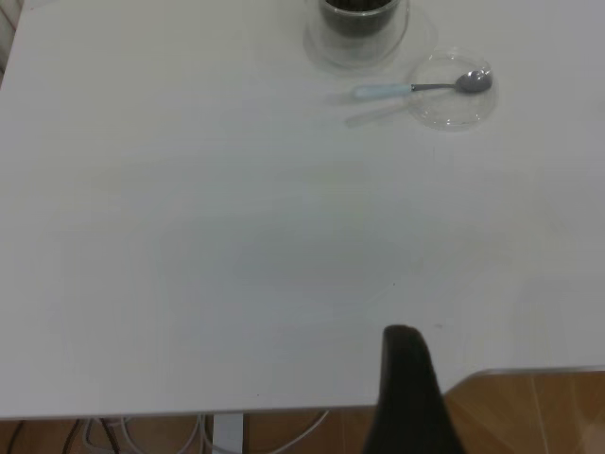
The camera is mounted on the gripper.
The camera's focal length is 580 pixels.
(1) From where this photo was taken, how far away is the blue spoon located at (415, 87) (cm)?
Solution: The camera is 57.2 cm from the blue spoon located at (415, 87).
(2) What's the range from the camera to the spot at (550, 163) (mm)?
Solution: That's 532 mm.
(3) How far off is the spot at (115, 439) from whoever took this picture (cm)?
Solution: It's about 119.8 cm away.
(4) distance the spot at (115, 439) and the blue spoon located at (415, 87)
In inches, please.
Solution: Just about 38.6 in.
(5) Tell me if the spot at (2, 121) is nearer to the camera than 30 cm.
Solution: No
